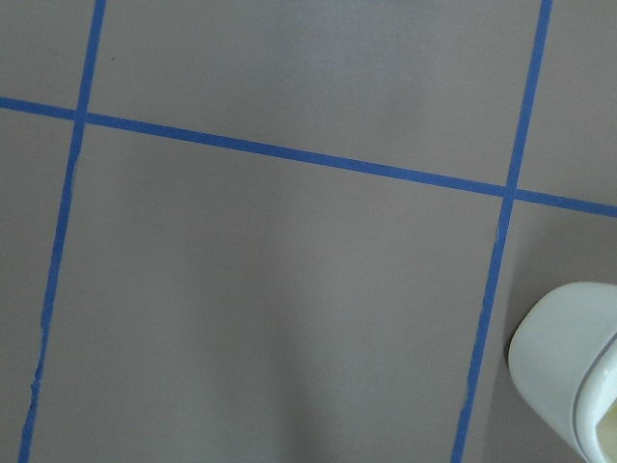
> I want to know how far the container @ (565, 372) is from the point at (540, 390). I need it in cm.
~4.1 centimeters.
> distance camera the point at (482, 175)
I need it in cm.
~40.9 centimeters.
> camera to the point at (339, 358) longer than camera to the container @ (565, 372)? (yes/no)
Yes.
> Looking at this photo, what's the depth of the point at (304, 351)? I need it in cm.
~41.6 centimeters.
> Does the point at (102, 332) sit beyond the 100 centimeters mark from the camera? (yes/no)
No.
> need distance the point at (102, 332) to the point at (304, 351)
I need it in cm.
~18.9 centimeters.
